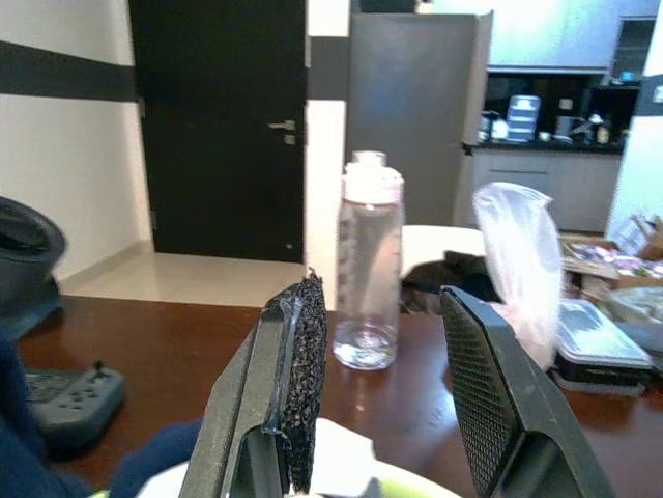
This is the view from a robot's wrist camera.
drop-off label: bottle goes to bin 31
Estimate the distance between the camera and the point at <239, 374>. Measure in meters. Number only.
0.076
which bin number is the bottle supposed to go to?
The bottle should go to bin 31.
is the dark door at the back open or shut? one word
Shut
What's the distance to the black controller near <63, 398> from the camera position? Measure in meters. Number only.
0.387
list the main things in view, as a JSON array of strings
["gripper fingers", "clear bottle", "plastic bag", "clear-lidded container", "controller", "table", "door", "fridge", "kitchen cabinets"]
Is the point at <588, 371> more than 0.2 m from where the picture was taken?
Yes.
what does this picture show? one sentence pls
Two dark gripper fingers reach over a brown table with a clear bottle, a plastic bag and a container on it, with a door and kitchen area behind.
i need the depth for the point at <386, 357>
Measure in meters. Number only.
0.518
